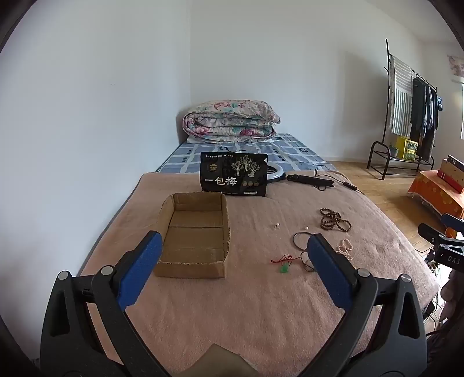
1. Judging by the image, how wide do you think the black snack bag @ (229, 172) is?
146 mm.
2. please estimate depth for the cardboard box @ (192, 224)
489 mm.
3. What is the depth value of the black snack bag @ (229, 172)?
626 mm.
